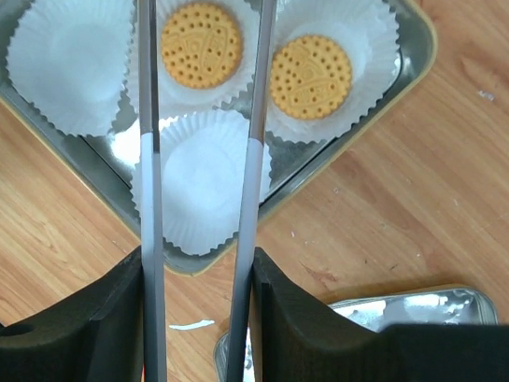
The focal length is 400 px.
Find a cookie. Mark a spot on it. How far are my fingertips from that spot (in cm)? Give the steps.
Where the fingertips would meet: at (200, 255), depth: about 14.9 cm
Cookie: at (312, 68), depth: about 23.2 cm
Forward = object depth - fingertip depth = 23.2 - 14.9 = 8.3 cm
Right of the fingertips: about 6.1 cm
Down from the fingertips: about -9.7 cm
Total distance = sqrt(forward^2 + right^2 + down^2) = sqrt(8.3^2 + 6.1^2 + (-9.7)^2) = 14.1 cm
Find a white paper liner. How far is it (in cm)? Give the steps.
Position in the image: (73, 34)
Edge pixels: (9, 45), (124, 62)
Size in the image = sqrt((124 - 9)^2 + (62 - 45)^2) = 116 px
Actual size: about 6.7 cm
Depth = focal length * actual size / size in the image = 400 * 6.7 / 116 = 23.1 cm
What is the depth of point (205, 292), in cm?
28.7
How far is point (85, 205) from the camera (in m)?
0.29
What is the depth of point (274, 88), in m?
0.24
